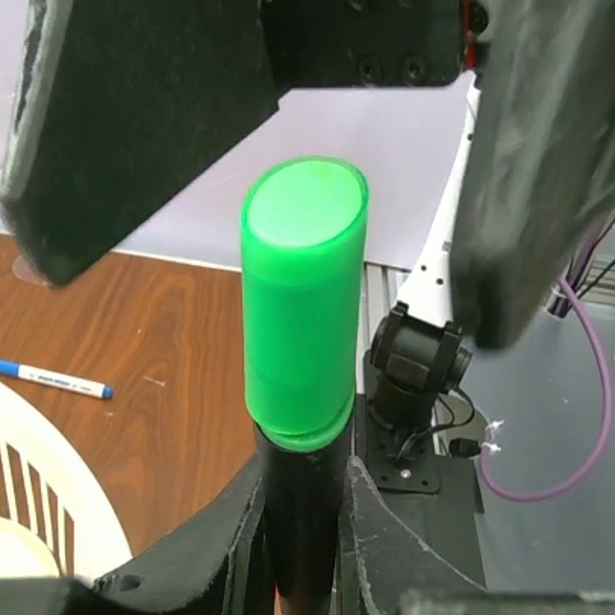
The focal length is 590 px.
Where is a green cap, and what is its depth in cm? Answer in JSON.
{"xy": [306, 211], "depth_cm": 7.1}
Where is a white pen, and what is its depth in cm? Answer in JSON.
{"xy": [44, 374], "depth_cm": 58.3}
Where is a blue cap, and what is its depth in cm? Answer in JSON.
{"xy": [3, 367], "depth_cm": 58.2}
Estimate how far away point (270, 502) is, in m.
0.105
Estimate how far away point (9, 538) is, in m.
0.418
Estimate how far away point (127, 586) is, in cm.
7.0
